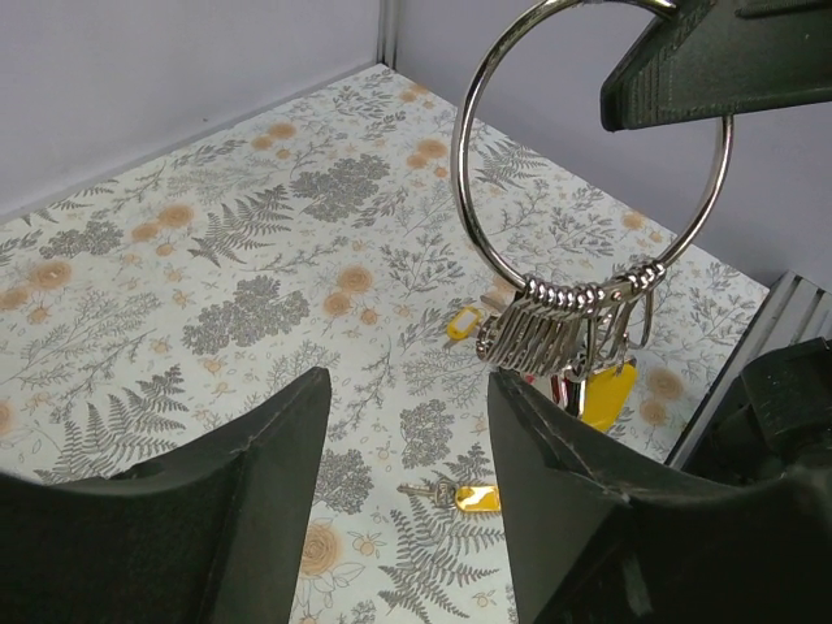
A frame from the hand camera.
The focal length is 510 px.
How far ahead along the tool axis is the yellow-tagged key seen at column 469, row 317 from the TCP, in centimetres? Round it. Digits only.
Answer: 28
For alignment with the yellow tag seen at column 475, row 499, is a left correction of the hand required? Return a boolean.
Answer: false
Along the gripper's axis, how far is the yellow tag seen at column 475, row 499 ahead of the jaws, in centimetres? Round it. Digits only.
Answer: 8
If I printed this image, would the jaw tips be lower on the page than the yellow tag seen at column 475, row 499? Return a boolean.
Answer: false
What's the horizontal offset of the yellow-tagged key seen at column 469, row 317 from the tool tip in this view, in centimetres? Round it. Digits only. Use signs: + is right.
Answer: 6
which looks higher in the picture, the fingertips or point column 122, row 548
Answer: the fingertips
